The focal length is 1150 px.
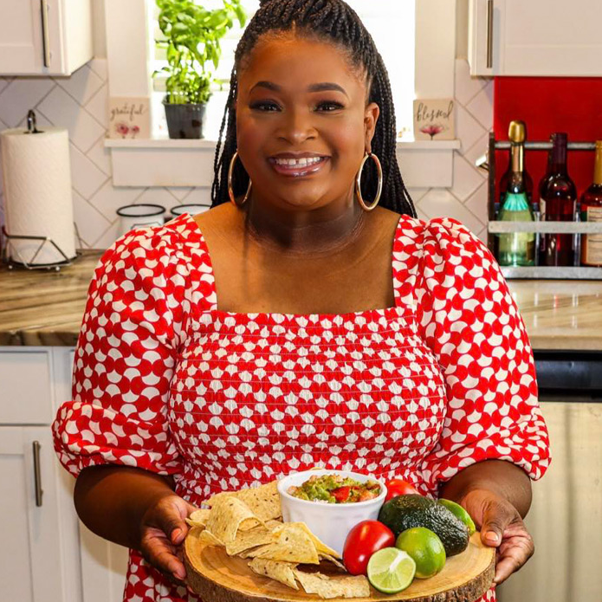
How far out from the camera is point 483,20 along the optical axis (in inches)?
95.9

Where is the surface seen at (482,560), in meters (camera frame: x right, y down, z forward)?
(0.19, 0.27, 1.17)

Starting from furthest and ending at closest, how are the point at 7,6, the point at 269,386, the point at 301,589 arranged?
1. the point at 7,6
2. the point at 269,386
3. the point at 301,589

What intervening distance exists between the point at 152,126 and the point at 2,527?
105cm

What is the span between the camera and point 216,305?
1.44m

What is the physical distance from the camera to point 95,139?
2894mm

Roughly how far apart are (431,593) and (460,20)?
1.95 meters

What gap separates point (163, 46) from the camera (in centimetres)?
287

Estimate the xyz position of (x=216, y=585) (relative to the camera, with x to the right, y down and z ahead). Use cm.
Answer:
(-8, 28, 113)

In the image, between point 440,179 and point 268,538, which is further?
point 440,179

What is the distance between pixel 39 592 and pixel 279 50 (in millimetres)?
1499

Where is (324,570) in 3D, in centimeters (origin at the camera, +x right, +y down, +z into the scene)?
(2, 28, 120)

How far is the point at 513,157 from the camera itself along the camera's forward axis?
8.36 ft

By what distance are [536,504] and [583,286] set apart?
1.78ft

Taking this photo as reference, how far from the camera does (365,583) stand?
113 centimetres

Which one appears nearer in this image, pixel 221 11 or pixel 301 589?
pixel 301 589

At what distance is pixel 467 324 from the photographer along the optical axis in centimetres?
142

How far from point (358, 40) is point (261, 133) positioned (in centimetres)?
18

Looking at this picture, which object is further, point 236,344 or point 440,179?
point 440,179

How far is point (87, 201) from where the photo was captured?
115 inches

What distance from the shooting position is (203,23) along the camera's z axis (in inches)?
108

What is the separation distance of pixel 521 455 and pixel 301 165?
1.45 ft

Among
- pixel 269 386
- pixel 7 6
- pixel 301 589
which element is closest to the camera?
pixel 301 589
